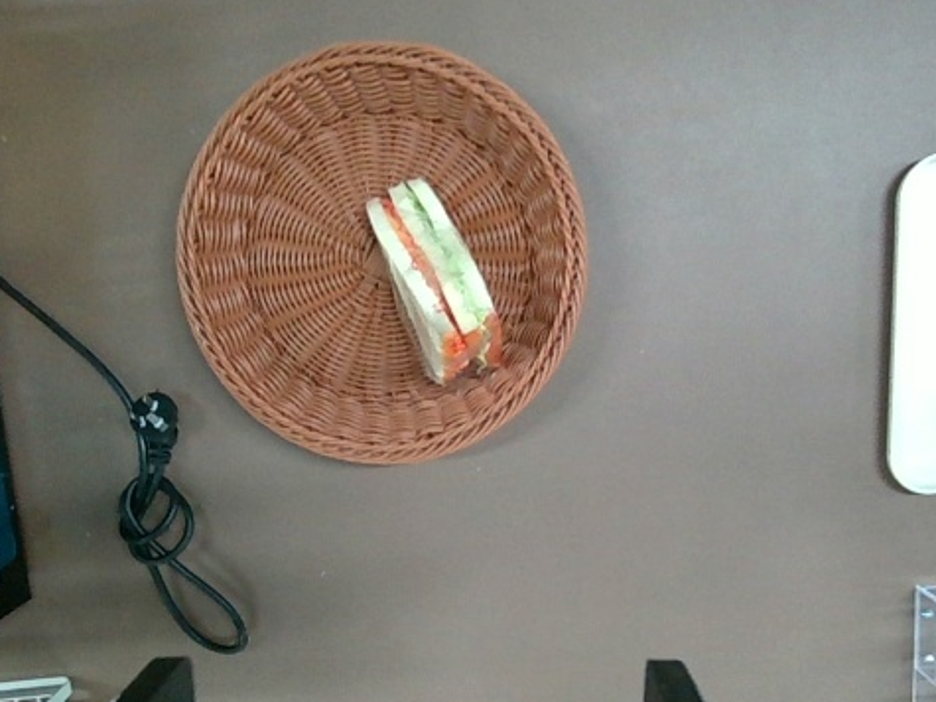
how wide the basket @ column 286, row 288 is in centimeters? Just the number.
28.8
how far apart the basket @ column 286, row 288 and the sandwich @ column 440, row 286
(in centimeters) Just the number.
15.4
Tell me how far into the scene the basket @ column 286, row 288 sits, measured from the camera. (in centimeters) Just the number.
58.8
